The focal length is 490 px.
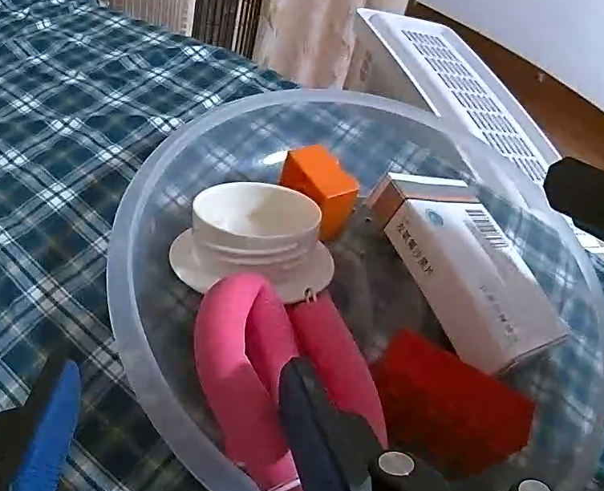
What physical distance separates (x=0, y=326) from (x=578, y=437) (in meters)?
0.260

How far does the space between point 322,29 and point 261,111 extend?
0.987m

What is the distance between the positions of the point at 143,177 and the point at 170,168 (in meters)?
0.014

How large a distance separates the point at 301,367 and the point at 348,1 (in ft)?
3.806

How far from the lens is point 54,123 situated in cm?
23.9

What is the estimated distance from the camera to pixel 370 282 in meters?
0.225

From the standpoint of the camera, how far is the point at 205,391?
0.133m

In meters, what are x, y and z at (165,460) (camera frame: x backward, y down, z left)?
(-0.151, 0.073, 0.043)

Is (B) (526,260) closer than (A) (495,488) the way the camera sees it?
No

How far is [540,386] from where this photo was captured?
213 mm

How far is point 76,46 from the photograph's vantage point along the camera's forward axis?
0.976 feet

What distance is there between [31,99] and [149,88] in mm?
72

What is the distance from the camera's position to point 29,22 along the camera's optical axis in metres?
0.308

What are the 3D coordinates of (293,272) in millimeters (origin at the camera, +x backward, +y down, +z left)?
(-180, 10, 3)

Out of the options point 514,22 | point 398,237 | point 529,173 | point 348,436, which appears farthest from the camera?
point 514,22

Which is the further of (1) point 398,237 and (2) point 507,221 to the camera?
(2) point 507,221

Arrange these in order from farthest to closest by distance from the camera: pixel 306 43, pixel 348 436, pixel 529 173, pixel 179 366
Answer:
1. pixel 306 43
2. pixel 529 173
3. pixel 179 366
4. pixel 348 436

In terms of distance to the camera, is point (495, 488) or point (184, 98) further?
point (184, 98)

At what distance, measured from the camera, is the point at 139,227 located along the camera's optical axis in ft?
0.568

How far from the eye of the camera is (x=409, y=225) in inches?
8.45

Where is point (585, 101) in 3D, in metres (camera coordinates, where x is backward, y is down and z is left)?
(-2.129, -0.685, -1.477)

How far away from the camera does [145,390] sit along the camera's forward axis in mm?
136

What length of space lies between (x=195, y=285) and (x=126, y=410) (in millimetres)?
51
